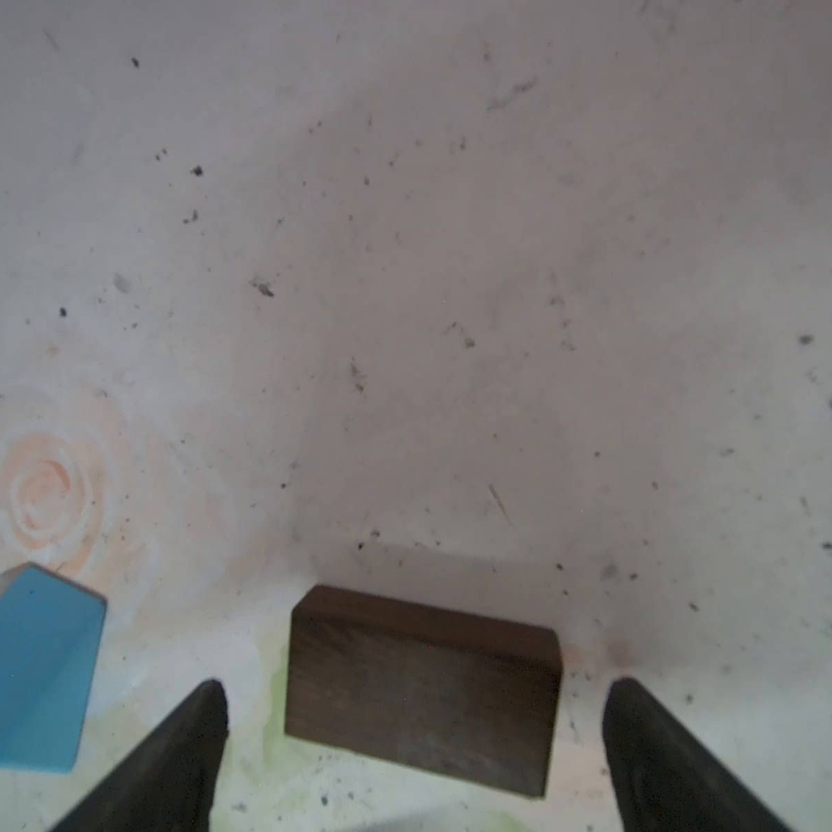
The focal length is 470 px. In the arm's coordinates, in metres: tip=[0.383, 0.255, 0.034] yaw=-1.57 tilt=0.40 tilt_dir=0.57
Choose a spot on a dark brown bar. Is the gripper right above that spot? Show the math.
Dark brown bar: at (424, 670)
Spot straight below the gripper: (419, 683)
Error right in the picture ≈ 0.001 m
Error up in the picture ≈ 0.003 m
Picture right, in the arm's axes = (cos(yaw), sin(yaw)) = (cos(-1.57), sin(-1.57)) = (0.001, -1.000)
Picture up, in the arm's axes = (-sin(yaw), cos(yaw)) = (1.000, 0.001)
Move = error right * picture right + error up * picture up = 0.001 * (0.001, -1.000) + 0.003 * (1.000, 0.001) = (0.003, -0.001) m
New position = tip + move = (0.383, 0.255) + (0.003, -0.001) = (0.386, 0.254) m
Length of the move = sqrt(0.003^2 + (-0.001)^2) = 0.003 m
Lined up (within 0.02 m)? 0.003 < 0.02, so yes
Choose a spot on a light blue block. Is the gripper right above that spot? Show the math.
Light blue block: at (15, 677)
Spot straight below the gripper: (419, 683)
Error right in the picture ≈ -0.104 m
Error up in the picture ≈ -0.008 m
Picture right, in the arm's axes = (cos(yaw), sin(yaw)) = (cos(-1.57), sin(-1.57)) = (0.001, -1.000)
Picture up, in the arm's axes = (-sin(yaw), cos(yaw)) = (1.000, 0.001)
Move = error right * picture right + error up * picture up = -0.104 * (0.001, -1.000) + (-0.008) * (1.000, 0.001) = (-0.008, 0.104) m
New position = tip + move = (0.383, 0.255) + (-0.008, 0.104) = (0.375, 0.359) m
Length of the move = sqrt((-0.008)^2 + 0.104^2) = 0.104 m
Lined up (within 0.02 m)? 0.104 >= 0.02, so no
